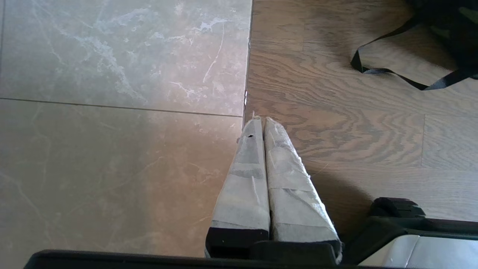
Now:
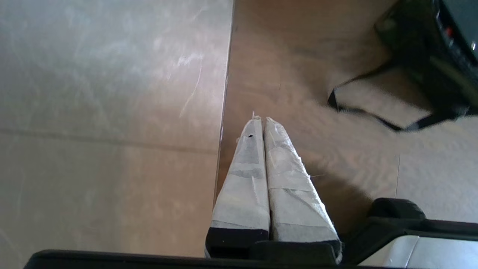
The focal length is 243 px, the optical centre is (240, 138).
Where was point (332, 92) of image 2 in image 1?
[356, 53]
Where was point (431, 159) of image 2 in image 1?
[457, 118]
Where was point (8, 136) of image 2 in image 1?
[32, 106]
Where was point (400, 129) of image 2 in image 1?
[424, 89]
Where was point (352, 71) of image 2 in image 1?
[375, 32]
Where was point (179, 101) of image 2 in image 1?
[202, 65]
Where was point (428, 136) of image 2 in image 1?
[453, 96]
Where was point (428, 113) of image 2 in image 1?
[452, 71]
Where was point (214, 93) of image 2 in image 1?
[237, 57]
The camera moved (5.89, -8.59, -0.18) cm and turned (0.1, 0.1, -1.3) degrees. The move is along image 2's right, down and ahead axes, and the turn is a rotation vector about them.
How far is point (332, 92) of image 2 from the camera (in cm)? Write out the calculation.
Same point in image 1: (356, 53)
Lens distortion: small
Without the rotation = (356, 53) rotated by (-0.1, -0.1, 1.3) degrees = (357, 56)
Parallax in y = 56 - 92 = -36 px
Pixels from centre = 56 - 138 = -82 px
Depth = (focal length × move down - pixels from centre × move ahead) / parallax = (243 × (-8.59) - (-82) × (-0.18)) / (-36) = (-2087.37 - 14.76) / (-36) = -2102.13 / (-36) = 58.4 cm
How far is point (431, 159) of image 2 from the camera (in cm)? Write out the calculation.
Same point in image 1: (457, 118)
Lens distortion: small
Without the rotation = (457, 118) rotated by (-0.1, -0.1, 1.3) degrees = (457, 123)
Parallax in y = 123 - 159 = -36 px
Pixels from centre = 123 - 138 = -15 px
Depth = (focal length × move down - pixels from centre × move ahead) / parallax = (243 × (-8.59) - (-15) × (-0.18)) / (-36) = (-2087.37 - 2.7) / (-36) = -2090.07 / (-36) = 58.1 cm
